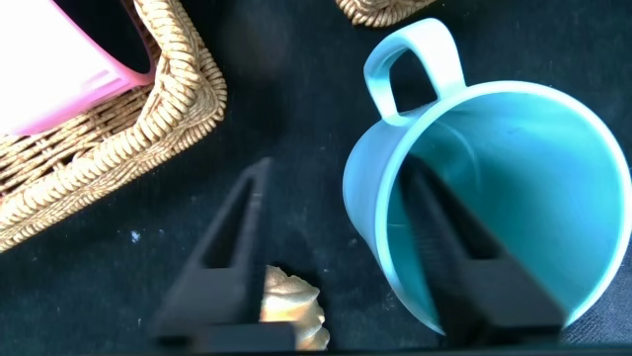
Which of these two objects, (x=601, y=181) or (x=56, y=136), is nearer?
(x=601, y=181)

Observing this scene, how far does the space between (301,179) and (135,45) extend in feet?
0.350

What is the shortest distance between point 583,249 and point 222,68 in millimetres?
171

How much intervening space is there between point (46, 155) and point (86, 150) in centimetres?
1.9

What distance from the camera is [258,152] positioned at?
0.581 feet

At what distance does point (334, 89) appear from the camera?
0.176m

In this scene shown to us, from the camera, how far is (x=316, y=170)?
0.591 feet

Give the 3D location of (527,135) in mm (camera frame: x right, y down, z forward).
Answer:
(76, -14, 110)

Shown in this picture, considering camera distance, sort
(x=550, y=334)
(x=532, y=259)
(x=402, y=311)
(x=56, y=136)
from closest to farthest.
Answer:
(x=550, y=334) → (x=532, y=259) → (x=56, y=136) → (x=402, y=311)

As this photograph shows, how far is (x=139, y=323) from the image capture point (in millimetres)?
183

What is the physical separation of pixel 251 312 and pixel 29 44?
0.353 feet

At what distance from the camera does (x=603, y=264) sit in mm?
93

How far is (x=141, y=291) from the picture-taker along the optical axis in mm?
181

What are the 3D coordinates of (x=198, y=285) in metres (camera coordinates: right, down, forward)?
(-0.025, 0.025, 0.072)

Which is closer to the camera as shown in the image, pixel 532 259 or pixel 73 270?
pixel 532 259

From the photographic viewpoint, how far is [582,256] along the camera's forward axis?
98 millimetres

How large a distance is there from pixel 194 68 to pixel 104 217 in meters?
0.117

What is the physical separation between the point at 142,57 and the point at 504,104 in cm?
15.3

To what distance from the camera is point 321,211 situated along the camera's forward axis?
0.183m

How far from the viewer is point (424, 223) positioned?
98 millimetres

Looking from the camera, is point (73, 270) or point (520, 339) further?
point (73, 270)

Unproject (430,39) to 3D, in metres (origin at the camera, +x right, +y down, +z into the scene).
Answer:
(0.034, -0.039, 0.090)

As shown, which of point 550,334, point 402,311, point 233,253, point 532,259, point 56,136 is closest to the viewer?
point 550,334
